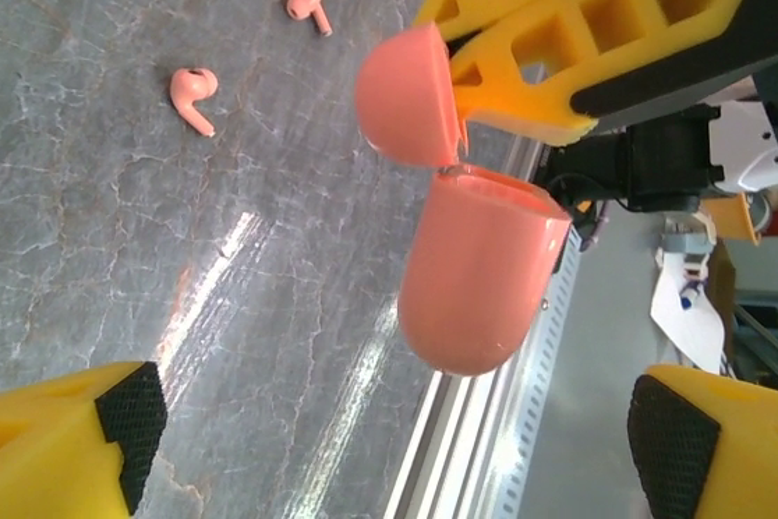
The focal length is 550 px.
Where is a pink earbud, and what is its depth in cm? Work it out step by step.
Pixel: (193, 85)
Edges: (191, 125), (195, 69)
Apparent size = sqrt((195 - 191)**2 + (125 - 69)**2) = 56 px
Real size ~ 2.5 cm
Depth = focal length * real size / apparent size = 550 * 2.5 / 56 = 24.6 cm
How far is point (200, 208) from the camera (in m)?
0.254
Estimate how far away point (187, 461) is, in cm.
24.2
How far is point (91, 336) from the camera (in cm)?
21.6
